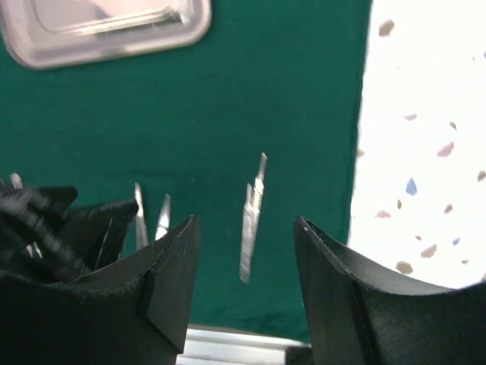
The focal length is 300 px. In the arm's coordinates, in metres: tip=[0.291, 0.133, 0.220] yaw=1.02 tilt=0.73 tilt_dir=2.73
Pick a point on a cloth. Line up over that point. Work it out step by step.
Cloth: at (179, 122)
Going straight down, the gripper lands at: (271, 175)
Offset right in the image: about -0.107 m
Offset up in the image: about 0.062 m
Image right, in the arm's axes = (cos(yaw), sin(yaw)) = (cos(1.02), sin(1.02)) = (0.523, 0.852)
Image up, in the arm's axes = (-sin(yaw), cos(yaw)) = (-0.852, 0.523)
Move = offset right * image right + offset up * image up = -0.107 * (0.523, 0.852) + 0.062 * (-0.852, 0.523) = (-0.109, -0.059) m
Goal = tip + move = (0.291, 0.133) + (-0.109, -0.059) = (0.182, 0.074) m
Length of the move = sqrt((-0.109)^2 + (-0.059)^2) = 0.124 m
Already lined up (within 0.02 m)? 0.124 >= 0.02, so no
